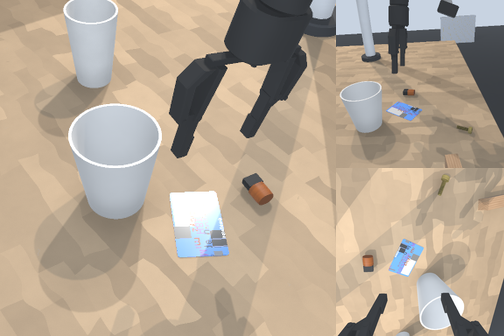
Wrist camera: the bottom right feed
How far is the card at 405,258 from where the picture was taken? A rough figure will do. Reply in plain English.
Maybe 26 cm.

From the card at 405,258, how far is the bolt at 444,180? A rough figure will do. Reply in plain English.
Somewhere around 18 cm.

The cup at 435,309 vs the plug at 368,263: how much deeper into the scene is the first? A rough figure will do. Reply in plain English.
Around 4 cm deeper.

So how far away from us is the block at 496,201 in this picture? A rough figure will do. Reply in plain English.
I'd estimate 22 cm.

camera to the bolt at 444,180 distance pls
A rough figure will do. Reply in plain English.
Somewhere near 21 cm.

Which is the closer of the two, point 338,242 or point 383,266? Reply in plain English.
That's point 338,242.

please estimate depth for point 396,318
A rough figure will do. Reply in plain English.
Looks like 32 cm.

